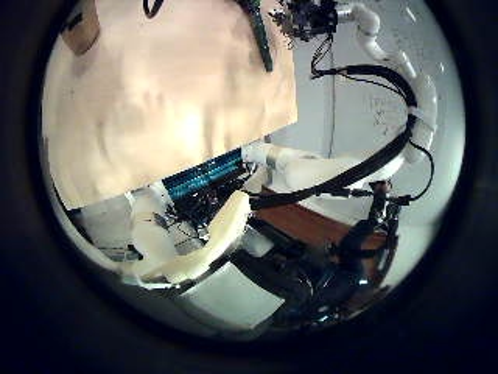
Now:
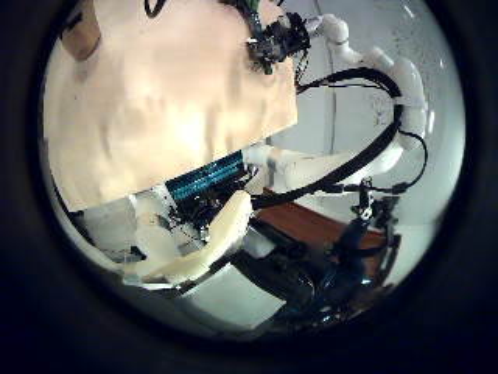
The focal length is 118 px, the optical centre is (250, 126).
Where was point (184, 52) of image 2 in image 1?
[183, 48]
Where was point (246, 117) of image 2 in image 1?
[246, 115]
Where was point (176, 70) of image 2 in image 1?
[175, 67]
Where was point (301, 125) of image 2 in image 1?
[300, 123]
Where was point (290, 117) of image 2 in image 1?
[290, 116]
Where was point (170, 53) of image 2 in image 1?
[169, 49]
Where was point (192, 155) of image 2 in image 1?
[190, 153]
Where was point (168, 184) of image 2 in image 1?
[166, 182]
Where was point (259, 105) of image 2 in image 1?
[259, 103]
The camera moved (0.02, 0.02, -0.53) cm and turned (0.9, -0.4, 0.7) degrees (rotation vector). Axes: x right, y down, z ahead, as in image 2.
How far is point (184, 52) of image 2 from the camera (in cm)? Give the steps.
In image 1: (183, 48)
Lens distortion: too large to triangulate
Estimated depth ≈ 26.9 cm
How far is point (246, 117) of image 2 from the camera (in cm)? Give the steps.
In image 1: (246, 115)
Lens distortion: small
With the camera's turn undone = (246, 115) rotated by (-0.9, 0.4, -0.7) degrees = (247, 117)
Disparity in x = 247 - 246 = 1 px, too small to triangulate
Estimated depth ≈ 44.6 cm
